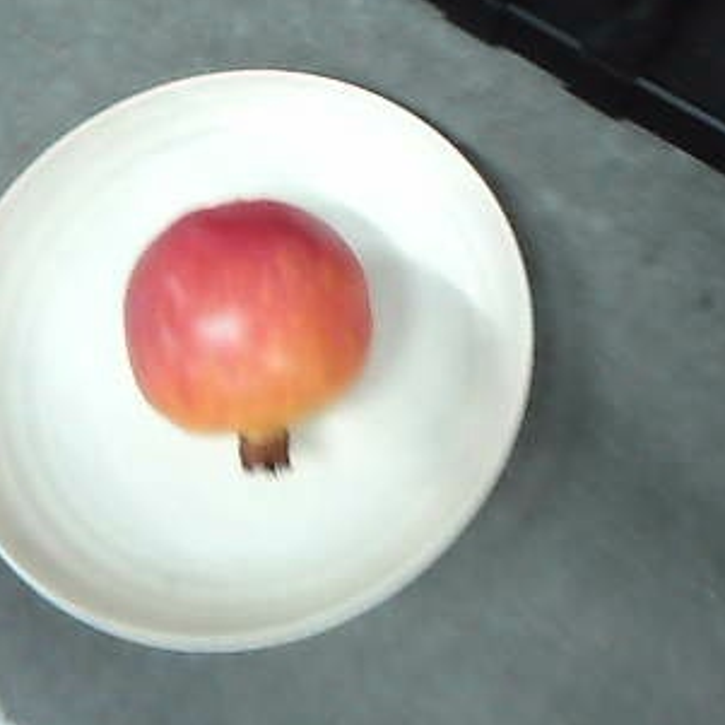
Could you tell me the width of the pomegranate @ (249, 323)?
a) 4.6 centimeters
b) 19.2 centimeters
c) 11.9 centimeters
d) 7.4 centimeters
d
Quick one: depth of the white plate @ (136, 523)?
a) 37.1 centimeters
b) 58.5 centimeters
a
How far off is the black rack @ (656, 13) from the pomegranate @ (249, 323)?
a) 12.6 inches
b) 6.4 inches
b
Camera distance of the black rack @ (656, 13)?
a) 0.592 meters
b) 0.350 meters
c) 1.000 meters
b
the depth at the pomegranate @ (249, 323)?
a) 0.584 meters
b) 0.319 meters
b
